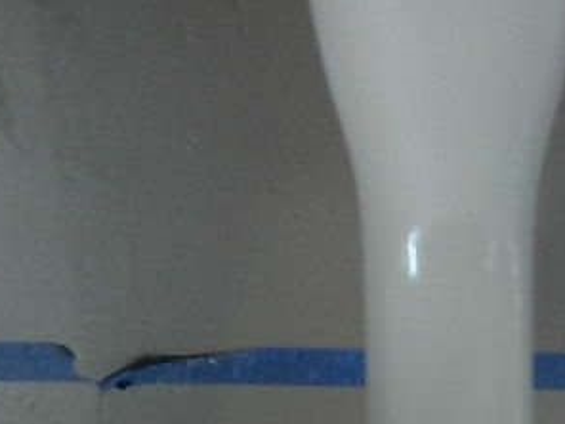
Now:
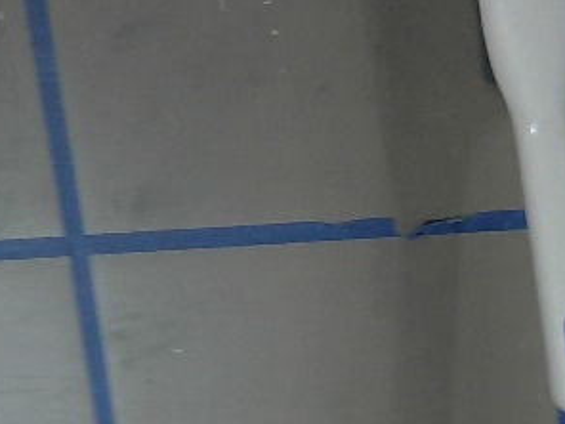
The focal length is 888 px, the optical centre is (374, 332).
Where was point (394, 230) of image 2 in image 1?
[72, 371]
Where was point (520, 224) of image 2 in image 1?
[339, 378]
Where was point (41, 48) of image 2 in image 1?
out of view
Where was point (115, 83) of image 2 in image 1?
out of view
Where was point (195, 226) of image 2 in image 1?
out of view
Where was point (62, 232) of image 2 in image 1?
out of view
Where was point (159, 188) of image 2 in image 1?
out of view
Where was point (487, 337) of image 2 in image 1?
out of view
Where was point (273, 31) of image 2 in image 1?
out of view
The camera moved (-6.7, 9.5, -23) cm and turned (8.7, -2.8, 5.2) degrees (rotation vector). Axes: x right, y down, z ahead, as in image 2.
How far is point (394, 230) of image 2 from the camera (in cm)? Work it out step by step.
Same point in image 1: (72, 371)
Lens distortion: small
Without the rotation = (72, 371) rotated by (-8.7, 2.8, -5.2) degrees = (125, 532)
Disparity in y = 532 - 230 = 302 px
Pixels from centre = 532 - 332 = 200 px
Depth = (focal length × move down - pixels from centre × move ahead) / disparity = (888 × 9.5 - 200 × (-23)) / 302 = (8436 - (-4600)) / 302 = 13036 / 302 = 43.2 cm
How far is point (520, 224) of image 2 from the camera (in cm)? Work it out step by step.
Same point in image 1: (339, 378)
Lens distortion: small
Without the rotation = (339, 378) rotated by (-8.7, 2.8, -5.2) degrees = (393, 516)
Disparity in y = 516 - 224 = 292 px
Pixels from centre = 516 - 332 = 184 px
Depth = (focal length × move down - pixels from centre × move ahead) / disparity = (888 × 9.5 - 184 × (-23)) / 292 = (8436 - (-4232)) / 292 = 12668 / 292 = 43.4 cm
